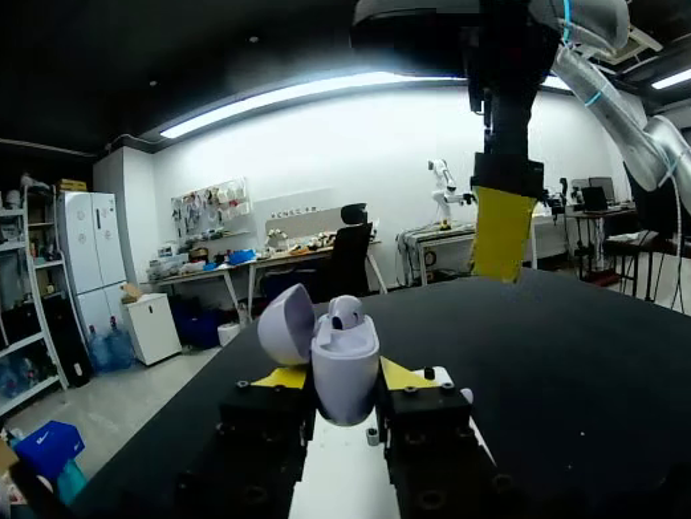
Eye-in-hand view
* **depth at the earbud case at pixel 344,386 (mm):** 83
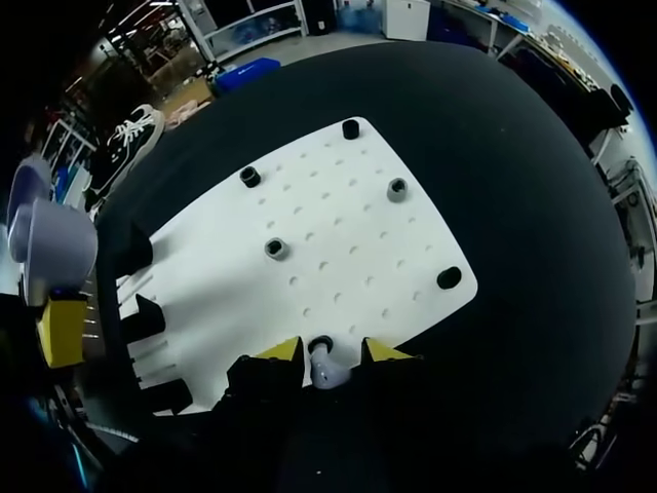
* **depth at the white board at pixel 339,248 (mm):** 125
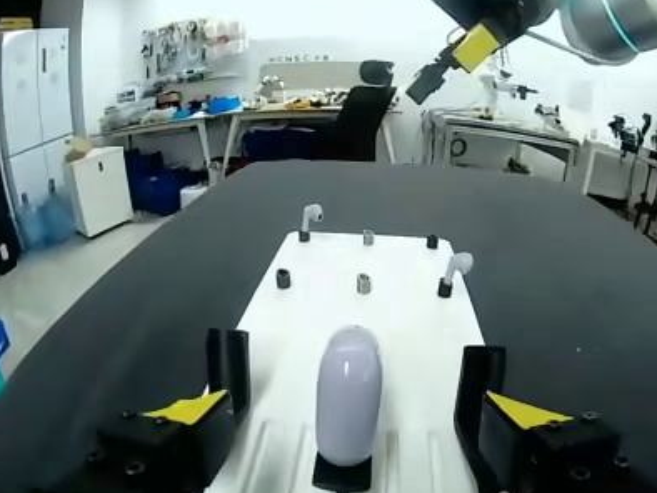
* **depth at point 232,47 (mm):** 2746
